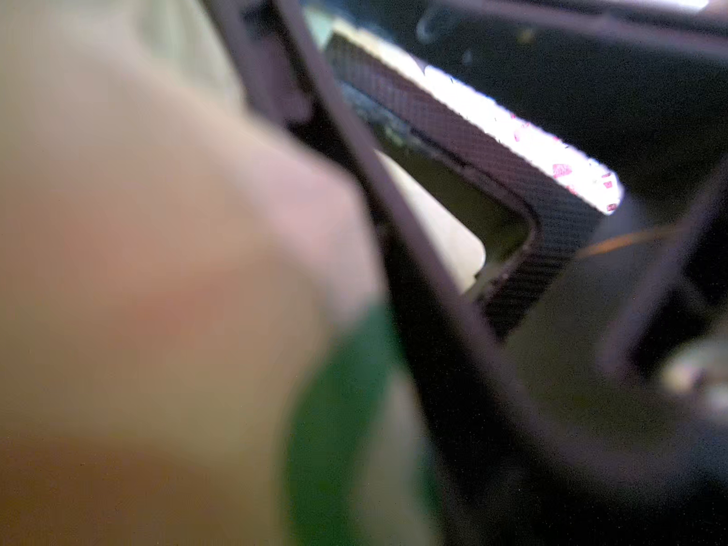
Input: Estimate how far from the lens the spot at (332, 459) is. In m, please. Format: JSON
Output: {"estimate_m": 0.048}
Input: How far would I have to move to get from the spot at (675, 21) to the spot at (351, 453) in a straight line in m? Format: JSON
Output: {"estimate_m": 0.075}
Input: Could you tell me how far apart the spot at (332, 459) and the spot at (362, 512) really are in m? Format: JSON
Output: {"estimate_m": 0.009}
Input: Q: distance between the spot at (345, 482) and the spot at (357, 524) in m? Format: JSON
Output: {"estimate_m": 0.006}
Input: depth from camera for the spot at (357, 524)
In m, please. Format: JSON
Output: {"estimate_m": 0.047}
Input: what depth is the spot at (675, 21) at
In m, please. Format: JSON
Output: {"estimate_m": 0.042}
Input: Does the spot at (345, 482) lie beyond 0.087 m of the camera? Format: JSON
Output: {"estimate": false}
